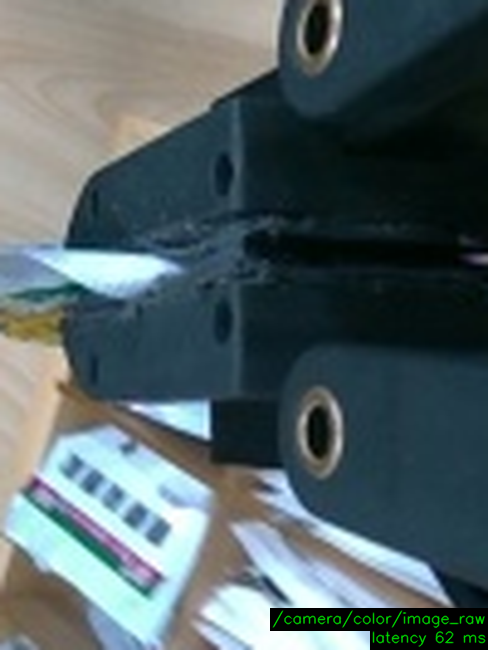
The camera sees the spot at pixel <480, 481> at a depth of 6.3 cm.
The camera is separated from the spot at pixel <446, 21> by 6.6 cm.
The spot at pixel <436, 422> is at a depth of 6.7 cm.
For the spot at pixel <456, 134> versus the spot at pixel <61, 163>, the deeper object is the spot at pixel <61, 163>.
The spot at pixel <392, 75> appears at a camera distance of 7.2 cm.
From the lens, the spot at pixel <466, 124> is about 8.3 cm away.
